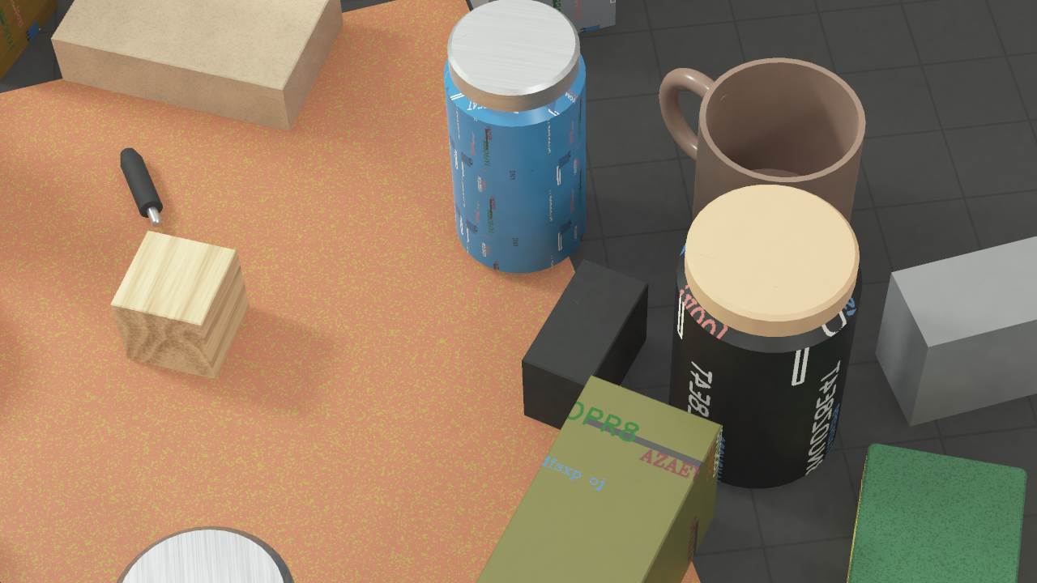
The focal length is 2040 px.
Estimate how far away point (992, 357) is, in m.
0.931
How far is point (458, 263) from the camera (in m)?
1.024
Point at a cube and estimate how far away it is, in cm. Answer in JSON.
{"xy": [181, 304], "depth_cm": 95.6}
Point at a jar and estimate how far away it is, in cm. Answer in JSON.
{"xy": [517, 134], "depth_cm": 92.8}
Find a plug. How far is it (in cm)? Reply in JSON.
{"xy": [141, 185], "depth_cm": 104.4}
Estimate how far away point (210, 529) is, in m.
0.810
